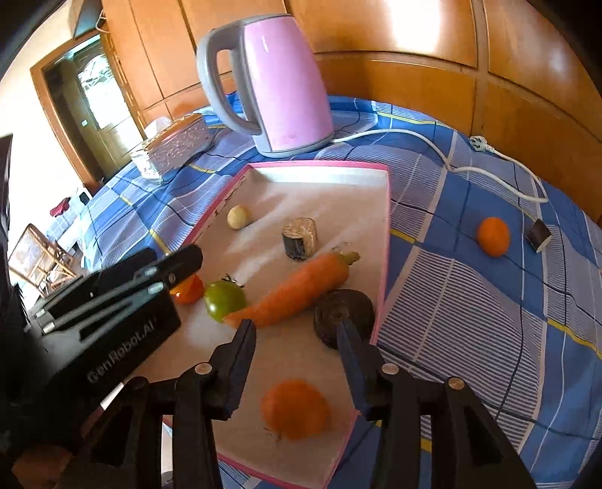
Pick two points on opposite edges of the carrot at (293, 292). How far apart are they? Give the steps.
Actual span ~ 2.6 cm
Edge pixels: (285, 280), (304, 309)
Span in the image = sqrt((304 - 285)**2 + (309 - 280)**2) = 35 px
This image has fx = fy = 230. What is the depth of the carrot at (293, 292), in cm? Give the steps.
Distance = focal length * actual span / span in the image = 230 * 2.6 / 35 = 17.1 cm
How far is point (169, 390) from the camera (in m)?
0.066
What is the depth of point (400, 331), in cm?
15.6
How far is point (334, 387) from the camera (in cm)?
13.8
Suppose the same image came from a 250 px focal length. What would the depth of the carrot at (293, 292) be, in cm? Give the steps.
Distance = focal length * actual span / span in the image = 250 * 2.6 / 35 = 18.6 cm
